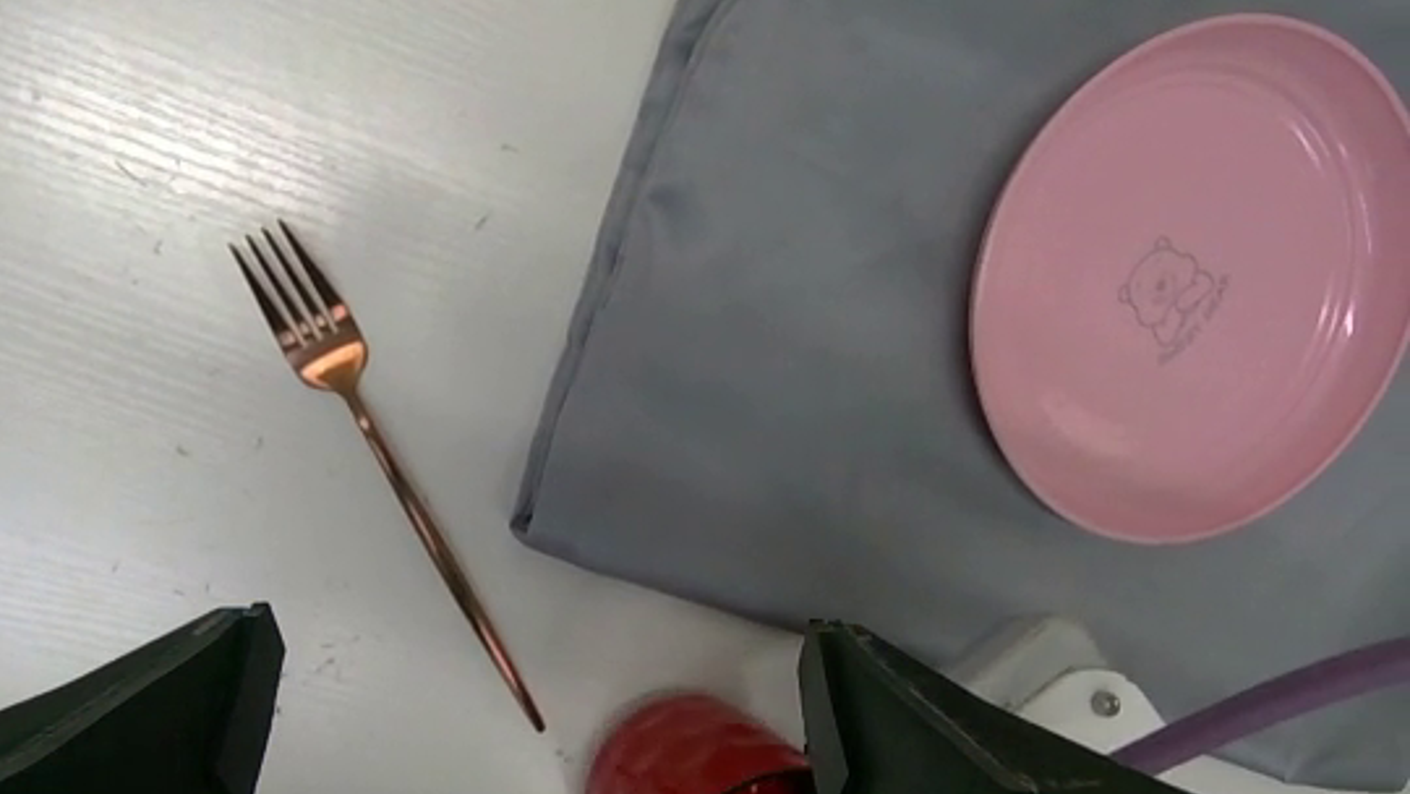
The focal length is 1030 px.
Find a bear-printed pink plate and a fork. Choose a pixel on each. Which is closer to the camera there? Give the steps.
Bear-printed pink plate: at (1191, 306), depth ~ 41.5 cm
Fork: at (322, 343), depth ~ 35.4 cm
Comparison: 35.4 < 41.5
Answer: fork
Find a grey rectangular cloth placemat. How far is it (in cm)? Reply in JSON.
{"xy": [763, 442], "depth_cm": 39.5}
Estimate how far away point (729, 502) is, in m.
0.399
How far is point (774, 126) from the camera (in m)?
0.363
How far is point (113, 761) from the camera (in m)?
0.105
